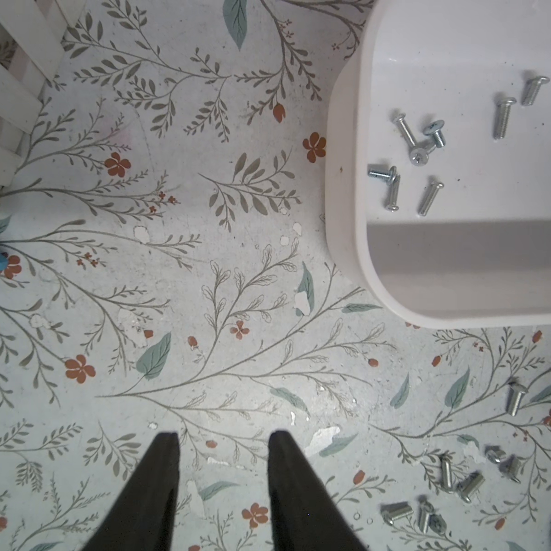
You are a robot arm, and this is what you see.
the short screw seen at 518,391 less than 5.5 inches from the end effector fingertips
no
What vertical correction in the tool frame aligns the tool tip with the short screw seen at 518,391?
down: 3.6 inches
